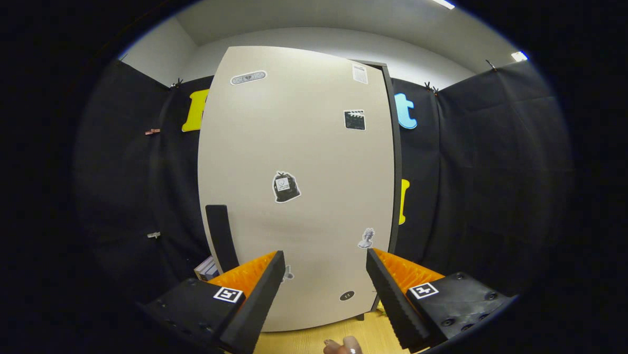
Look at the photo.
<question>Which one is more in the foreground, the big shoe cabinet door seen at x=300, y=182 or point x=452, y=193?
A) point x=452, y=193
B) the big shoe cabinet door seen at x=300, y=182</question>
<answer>B)</answer>
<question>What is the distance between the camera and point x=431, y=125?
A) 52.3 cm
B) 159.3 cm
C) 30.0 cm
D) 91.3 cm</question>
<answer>D)</answer>
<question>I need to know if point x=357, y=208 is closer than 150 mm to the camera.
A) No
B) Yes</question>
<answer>A)</answer>
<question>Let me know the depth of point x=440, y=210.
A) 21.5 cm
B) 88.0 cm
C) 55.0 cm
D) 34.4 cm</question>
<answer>B)</answer>
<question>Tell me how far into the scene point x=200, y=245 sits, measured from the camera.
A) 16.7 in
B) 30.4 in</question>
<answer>B)</answer>
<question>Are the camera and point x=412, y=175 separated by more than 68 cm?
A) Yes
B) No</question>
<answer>A)</answer>
